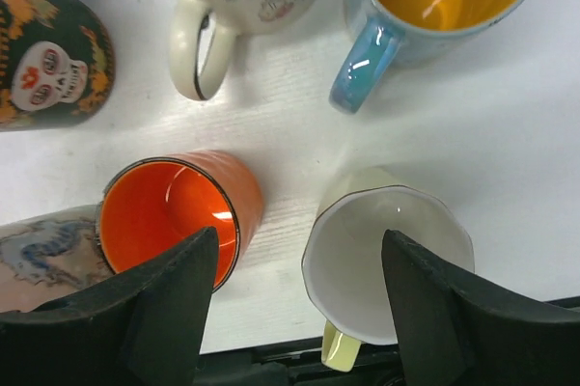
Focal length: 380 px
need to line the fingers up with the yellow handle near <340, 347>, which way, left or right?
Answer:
Right.
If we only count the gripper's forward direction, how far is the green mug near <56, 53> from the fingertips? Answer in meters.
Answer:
Estimated 0.122 m.
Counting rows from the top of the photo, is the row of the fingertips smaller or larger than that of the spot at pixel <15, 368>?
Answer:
The row number is smaller for the fingertips.
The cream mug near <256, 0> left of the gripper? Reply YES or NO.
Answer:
YES
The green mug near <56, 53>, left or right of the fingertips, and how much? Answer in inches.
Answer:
From here, 5.7 in to the left.
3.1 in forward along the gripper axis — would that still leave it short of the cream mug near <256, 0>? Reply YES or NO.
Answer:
YES
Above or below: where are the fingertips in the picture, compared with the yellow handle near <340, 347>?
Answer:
In the picture, the fingertips are above the yellow handle near <340, 347>.
